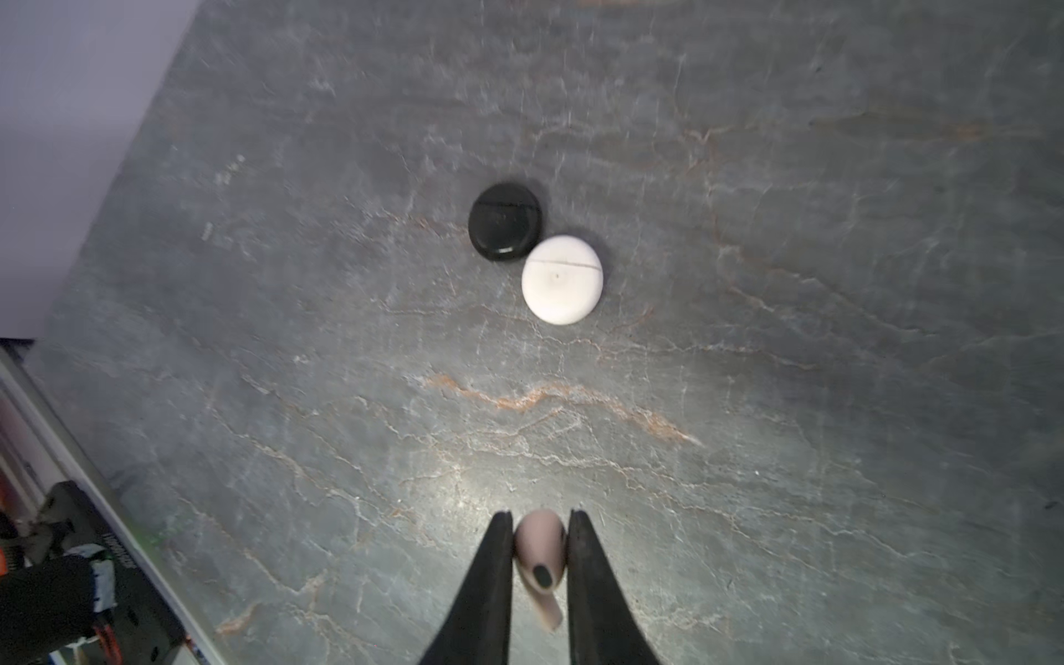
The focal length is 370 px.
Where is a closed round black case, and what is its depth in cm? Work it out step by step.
Location: (505, 223)
Edge pixels: (502, 181), (508, 261)
Span in pixels = sqrt((508 - 502)^2 + (261 - 181)^2) = 80 px
Real span: about 4.9 cm
Distance = focal length * real span / span in pixels = 370 * 4.9 / 80 = 22.7 cm
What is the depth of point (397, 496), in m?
0.251
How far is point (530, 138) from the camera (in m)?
0.259
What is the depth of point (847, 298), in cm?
19.4
